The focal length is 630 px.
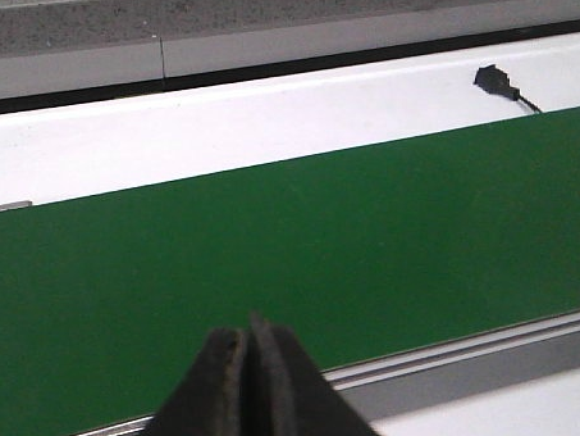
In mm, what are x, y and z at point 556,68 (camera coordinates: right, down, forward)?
(247, -139, 611)

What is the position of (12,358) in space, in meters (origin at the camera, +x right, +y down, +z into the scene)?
(-0.136, 0.069, 0.299)

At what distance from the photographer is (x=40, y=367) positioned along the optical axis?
297 mm

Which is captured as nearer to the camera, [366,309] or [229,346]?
[229,346]

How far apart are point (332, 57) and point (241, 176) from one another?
9.61 inches

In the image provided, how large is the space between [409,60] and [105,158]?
301 millimetres

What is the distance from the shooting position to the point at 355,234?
0.366 metres

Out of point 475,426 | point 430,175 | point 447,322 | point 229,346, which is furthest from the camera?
point 430,175

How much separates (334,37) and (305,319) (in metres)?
0.332

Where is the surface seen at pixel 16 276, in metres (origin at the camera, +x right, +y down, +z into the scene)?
(-0.148, 0.032, 0.332)

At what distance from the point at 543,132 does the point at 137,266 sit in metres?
0.280

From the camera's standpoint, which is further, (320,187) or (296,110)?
(296,110)

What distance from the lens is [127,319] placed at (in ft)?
1.043

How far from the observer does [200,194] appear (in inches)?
14.99

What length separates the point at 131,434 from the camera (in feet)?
0.923

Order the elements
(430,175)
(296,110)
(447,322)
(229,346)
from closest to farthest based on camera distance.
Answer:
1. (229,346)
2. (447,322)
3. (430,175)
4. (296,110)

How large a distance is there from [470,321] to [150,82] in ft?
1.172

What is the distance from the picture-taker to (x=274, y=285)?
13.31 inches

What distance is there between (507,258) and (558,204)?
5.8 cm

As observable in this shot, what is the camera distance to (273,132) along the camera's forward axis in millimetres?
529

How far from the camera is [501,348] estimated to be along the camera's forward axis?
0.336 metres

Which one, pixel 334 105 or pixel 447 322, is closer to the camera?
pixel 447 322

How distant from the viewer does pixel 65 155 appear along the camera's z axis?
1.623 ft
